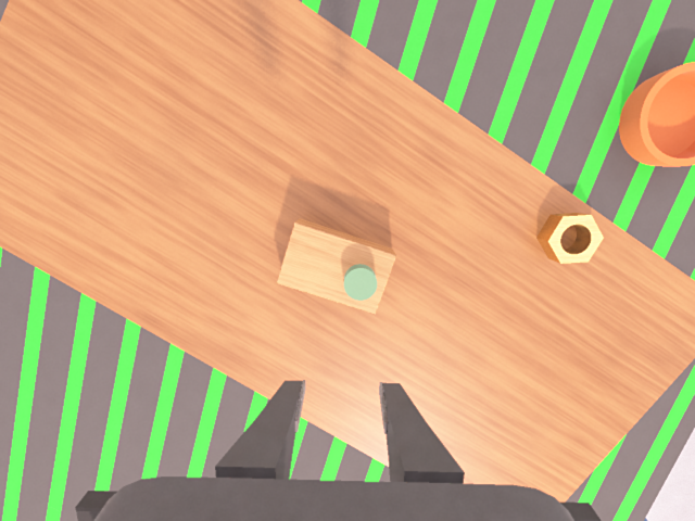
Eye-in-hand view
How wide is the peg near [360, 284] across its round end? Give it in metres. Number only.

0.021

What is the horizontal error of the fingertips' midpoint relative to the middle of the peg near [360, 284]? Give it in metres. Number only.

0.023

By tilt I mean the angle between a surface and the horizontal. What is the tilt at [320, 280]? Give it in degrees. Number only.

0

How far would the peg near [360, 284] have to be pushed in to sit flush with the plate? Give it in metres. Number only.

0.012

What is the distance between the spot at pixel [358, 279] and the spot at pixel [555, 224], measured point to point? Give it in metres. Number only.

0.140

